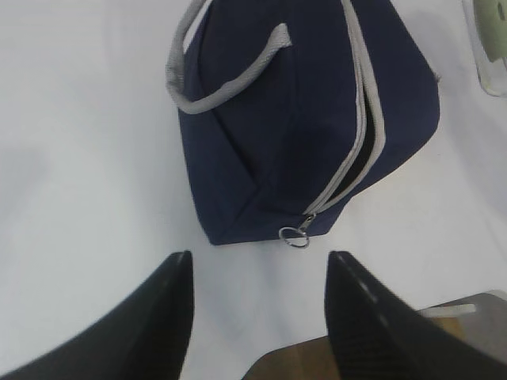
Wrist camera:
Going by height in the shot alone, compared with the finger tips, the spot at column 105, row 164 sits higher.
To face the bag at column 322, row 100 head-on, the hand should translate 0.035 metres to the right and 0.035 metres up.
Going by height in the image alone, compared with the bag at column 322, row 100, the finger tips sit lower.
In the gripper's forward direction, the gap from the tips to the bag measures 0.115 metres.
